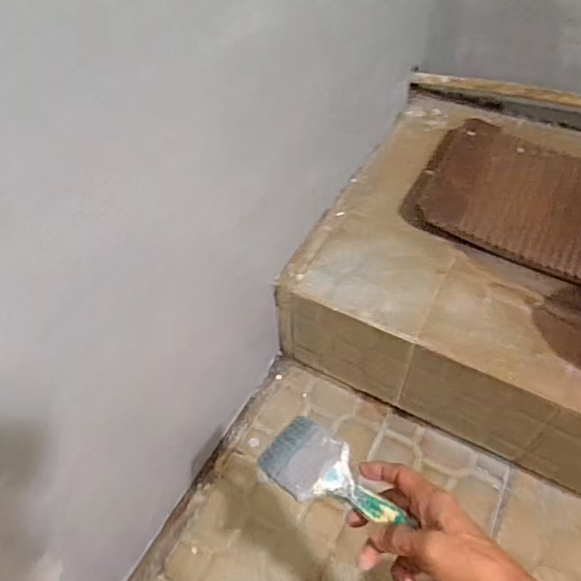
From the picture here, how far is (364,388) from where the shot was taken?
887 millimetres

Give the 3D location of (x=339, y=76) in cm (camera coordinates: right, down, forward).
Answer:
(7.4, -32.5, 79.4)

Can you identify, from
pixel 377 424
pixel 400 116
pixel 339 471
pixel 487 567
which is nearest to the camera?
pixel 487 567

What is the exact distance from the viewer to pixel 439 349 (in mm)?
735

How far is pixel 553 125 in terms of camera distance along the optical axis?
1070mm

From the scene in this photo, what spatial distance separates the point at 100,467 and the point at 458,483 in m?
0.543

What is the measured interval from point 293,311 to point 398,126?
1.605 feet

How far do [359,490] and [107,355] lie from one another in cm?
28.1

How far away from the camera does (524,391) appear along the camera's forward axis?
0.694 m

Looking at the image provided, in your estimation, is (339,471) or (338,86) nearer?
(339,471)

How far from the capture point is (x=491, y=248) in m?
0.834

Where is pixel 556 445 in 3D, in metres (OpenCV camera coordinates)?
(0.382, 0.223, 0.750)

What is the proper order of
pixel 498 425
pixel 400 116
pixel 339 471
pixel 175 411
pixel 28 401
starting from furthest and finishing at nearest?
pixel 400 116
pixel 498 425
pixel 175 411
pixel 339 471
pixel 28 401

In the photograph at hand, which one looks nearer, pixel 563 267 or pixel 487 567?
pixel 487 567

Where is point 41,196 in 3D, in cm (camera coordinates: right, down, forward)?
(-17.4, -6.5, 36.4)

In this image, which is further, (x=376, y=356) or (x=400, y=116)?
(x=400, y=116)

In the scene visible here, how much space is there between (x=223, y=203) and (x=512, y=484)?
2.010ft

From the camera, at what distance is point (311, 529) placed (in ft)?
2.528

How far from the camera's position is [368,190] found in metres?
0.953

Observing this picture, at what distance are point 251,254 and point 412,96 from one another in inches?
25.12

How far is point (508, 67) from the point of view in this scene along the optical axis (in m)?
1.093

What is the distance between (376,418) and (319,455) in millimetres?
368

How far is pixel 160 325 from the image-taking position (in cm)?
60.4
